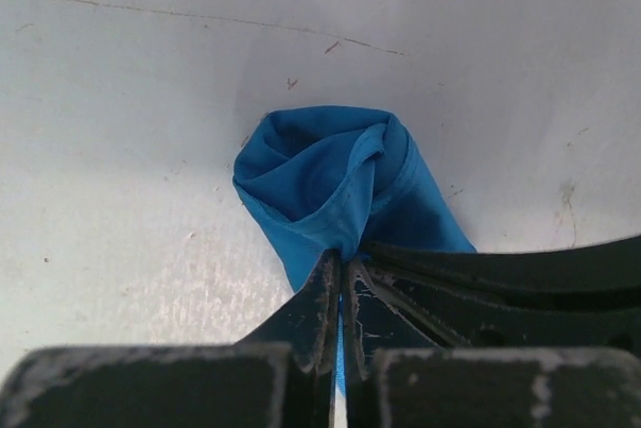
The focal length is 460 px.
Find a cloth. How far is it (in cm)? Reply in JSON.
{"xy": [334, 184], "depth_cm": 15.4}
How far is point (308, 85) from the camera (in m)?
0.166
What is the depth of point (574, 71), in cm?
20.1
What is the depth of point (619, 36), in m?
0.203
